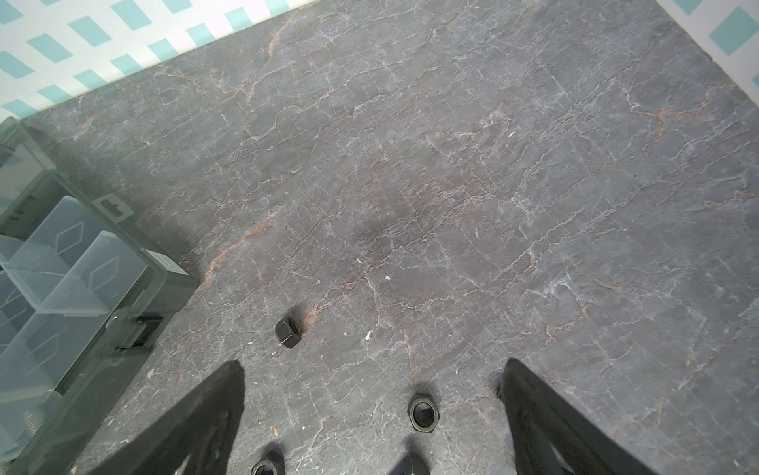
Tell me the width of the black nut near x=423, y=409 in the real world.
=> 2.1 centimeters
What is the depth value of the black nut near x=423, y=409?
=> 19.4 centimeters
